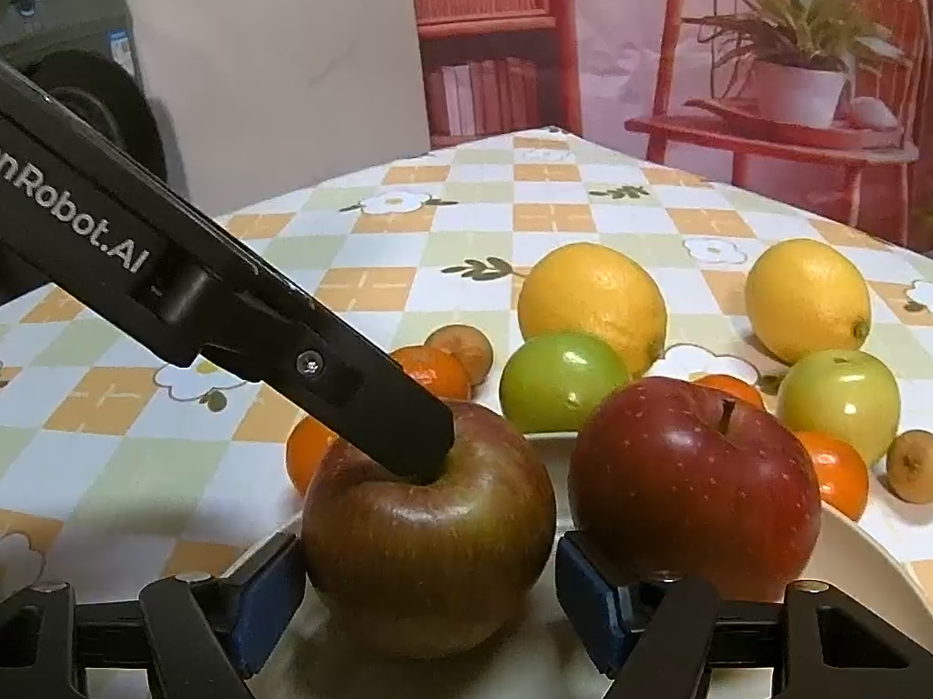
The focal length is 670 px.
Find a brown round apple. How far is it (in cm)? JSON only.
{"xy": [424, 568], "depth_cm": 12.3}
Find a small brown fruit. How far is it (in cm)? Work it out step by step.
Pixel: (458, 340)
Edges: (441, 327), (490, 371)
Size in the image = √((490 - 441)² + (371 - 327)²) = 66 px
True size ≈ 2.7 cm
Distance from the camera = focal length × true size / size in the image = 670 × 2.7 / 66 = 27.4 cm
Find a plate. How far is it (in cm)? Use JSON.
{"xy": [532, 672], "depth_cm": 16.0}
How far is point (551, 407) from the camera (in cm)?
21.5
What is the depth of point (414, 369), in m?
0.244
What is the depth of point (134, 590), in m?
0.203
